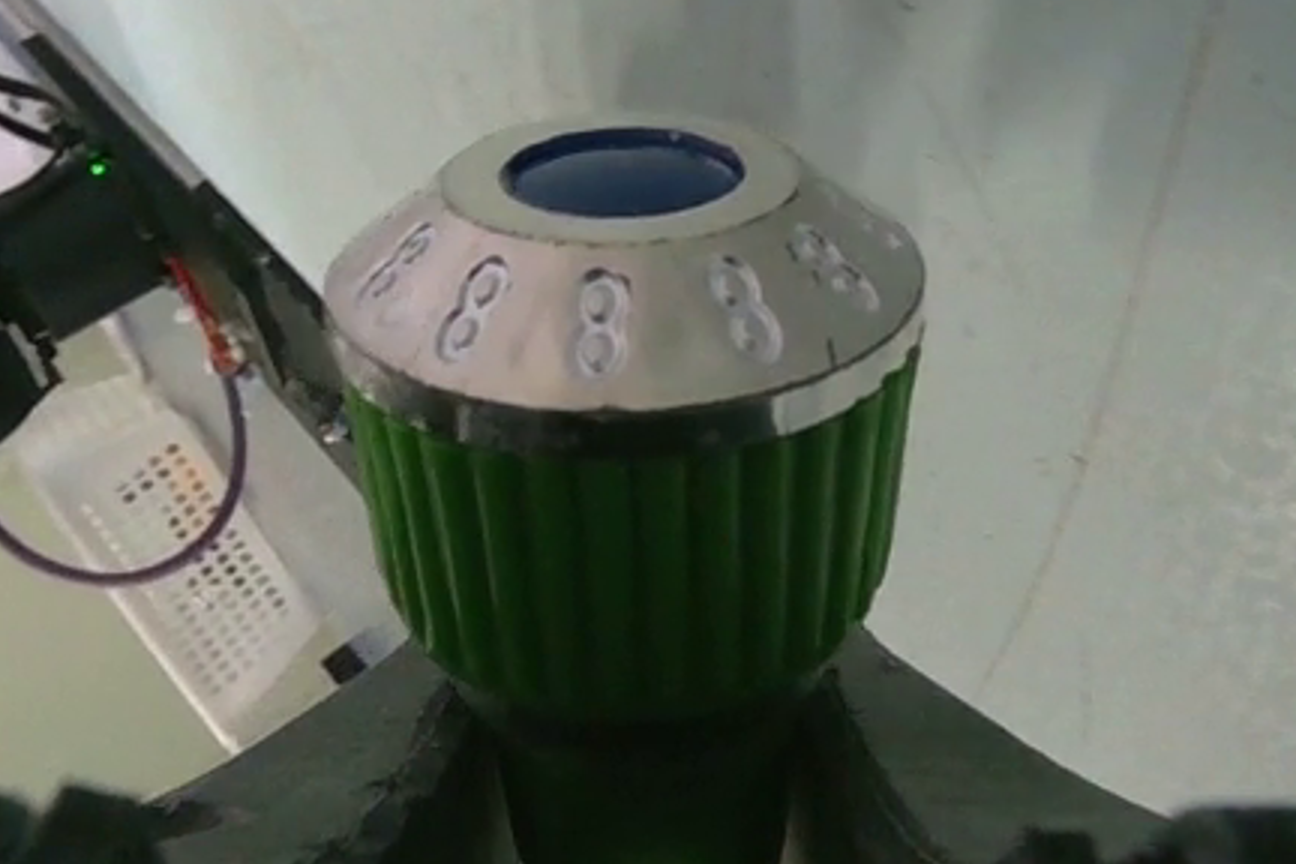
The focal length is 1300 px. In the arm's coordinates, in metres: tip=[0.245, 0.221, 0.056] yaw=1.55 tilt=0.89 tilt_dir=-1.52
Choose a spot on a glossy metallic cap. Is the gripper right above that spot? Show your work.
Glossy metallic cap: at (628, 295)
Where the gripper would land: (947, 348)
Error right in the image ~ 0.022 m (as if seen from straight overhead; perspective puts the point's pixel left of the landing spot)
Error up in the image ~ 0.078 m
Image right, in the arm's axes = (cos(yaw), sin(yaw)) = (cos(1.55), sin(1.55)) = (0.021, 1.000)
Image up, in the arm's axes = (-sin(yaw), cos(yaw)) = (-1.000, 0.021)
Move = error right * image right + error up * image up = 0.022 * (0.021, 1.000) + 0.078 * (-1.000, 0.021) = (-0.078, 0.024) m
New position = tip + move = (0.245, 0.221) + (-0.078, 0.024) = (0.167, 0.245) m
Length of the move = sqrt((-0.078)**2 + 0.024**2) = 0.082 m
Lined up (within 0.02 m)? 0.082 >= 0.02, so no
